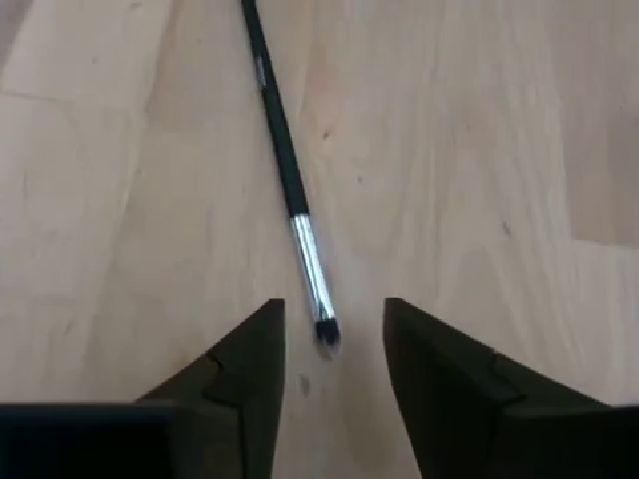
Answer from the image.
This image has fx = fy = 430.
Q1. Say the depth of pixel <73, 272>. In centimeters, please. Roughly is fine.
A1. 11 centimeters

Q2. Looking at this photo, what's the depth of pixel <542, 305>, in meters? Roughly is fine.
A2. 0.14 meters

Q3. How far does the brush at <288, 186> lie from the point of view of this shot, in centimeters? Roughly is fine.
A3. 13 centimeters

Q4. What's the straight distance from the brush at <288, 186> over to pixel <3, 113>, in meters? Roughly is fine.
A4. 0.09 meters

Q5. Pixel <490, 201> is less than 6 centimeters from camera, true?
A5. no

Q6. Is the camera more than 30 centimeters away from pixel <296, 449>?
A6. no

